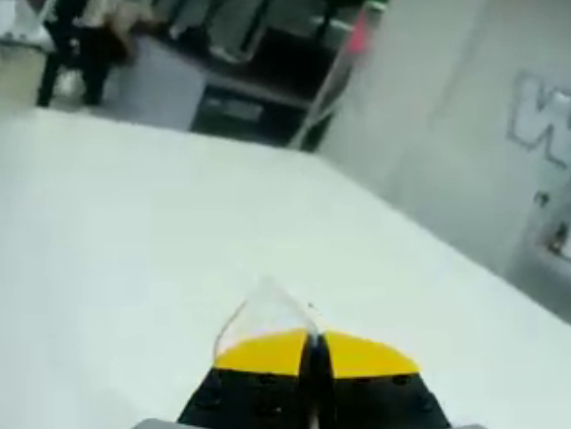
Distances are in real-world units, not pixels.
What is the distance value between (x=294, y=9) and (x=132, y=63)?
195.4 cm

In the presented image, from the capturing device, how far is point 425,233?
0.910 metres

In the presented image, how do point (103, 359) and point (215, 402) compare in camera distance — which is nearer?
point (215, 402)

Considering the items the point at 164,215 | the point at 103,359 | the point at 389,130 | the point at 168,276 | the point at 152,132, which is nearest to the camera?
the point at 103,359

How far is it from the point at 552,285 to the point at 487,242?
0.561m

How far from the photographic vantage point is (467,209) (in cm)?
242.3

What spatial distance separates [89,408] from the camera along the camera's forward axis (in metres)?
0.208

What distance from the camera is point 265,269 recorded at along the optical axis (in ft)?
1.550

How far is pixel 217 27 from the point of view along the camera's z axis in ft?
13.318

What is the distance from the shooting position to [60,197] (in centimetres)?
39.3

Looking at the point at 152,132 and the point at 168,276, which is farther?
the point at 152,132

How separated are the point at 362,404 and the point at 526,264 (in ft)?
8.625

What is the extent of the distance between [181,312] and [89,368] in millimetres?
113

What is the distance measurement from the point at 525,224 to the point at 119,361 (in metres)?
2.566

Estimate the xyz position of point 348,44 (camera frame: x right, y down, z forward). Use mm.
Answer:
(462, -1245, 2593)

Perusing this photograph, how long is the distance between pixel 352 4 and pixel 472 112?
1607 millimetres

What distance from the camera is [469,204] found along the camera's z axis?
7.929 ft

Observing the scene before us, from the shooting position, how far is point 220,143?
2.834 ft

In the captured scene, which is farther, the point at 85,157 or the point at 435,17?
the point at 435,17

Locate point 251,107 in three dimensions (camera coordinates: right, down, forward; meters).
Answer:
(-0.222, -0.681, 2.378)

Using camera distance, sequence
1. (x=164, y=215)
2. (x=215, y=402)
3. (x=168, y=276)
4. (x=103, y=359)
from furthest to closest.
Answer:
(x=164, y=215) → (x=168, y=276) → (x=103, y=359) → (x=215, y=402)

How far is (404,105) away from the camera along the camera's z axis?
8.206 feet

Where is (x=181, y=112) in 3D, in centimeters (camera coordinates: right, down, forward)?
(-61.4, -57.8, 211.5)
